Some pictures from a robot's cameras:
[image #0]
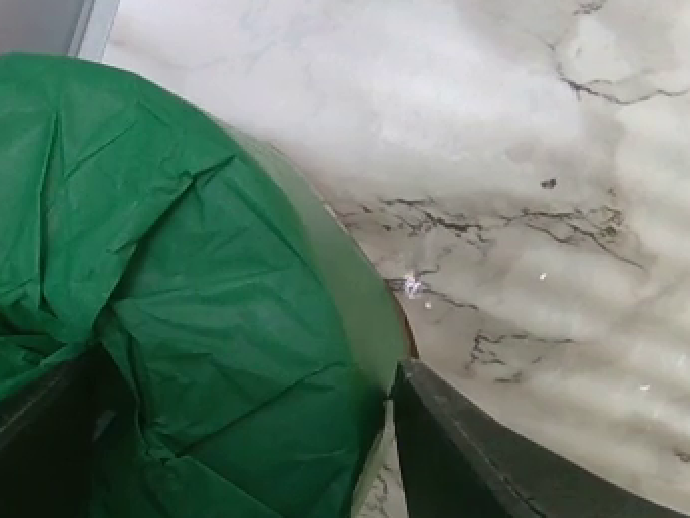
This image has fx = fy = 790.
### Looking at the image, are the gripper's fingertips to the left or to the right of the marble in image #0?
Left

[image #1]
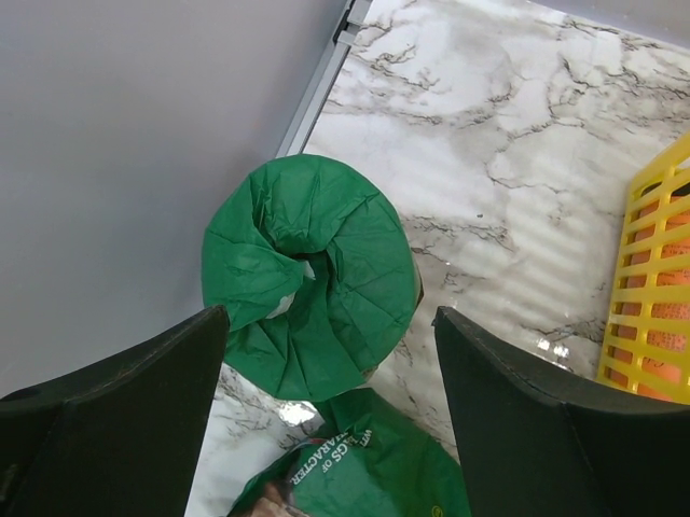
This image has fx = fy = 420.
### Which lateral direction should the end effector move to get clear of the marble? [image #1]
Left

